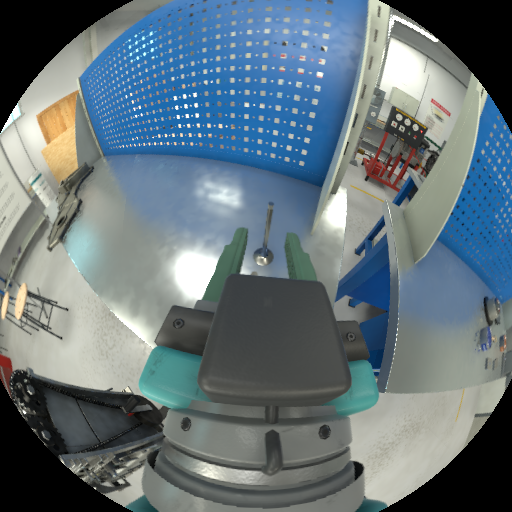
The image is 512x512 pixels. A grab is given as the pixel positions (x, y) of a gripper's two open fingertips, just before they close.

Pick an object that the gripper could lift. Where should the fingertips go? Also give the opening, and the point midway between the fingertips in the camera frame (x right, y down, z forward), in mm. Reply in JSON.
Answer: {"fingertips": [[255, 222], [280, 225]], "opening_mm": 28, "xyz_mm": [14, -36, 191]}

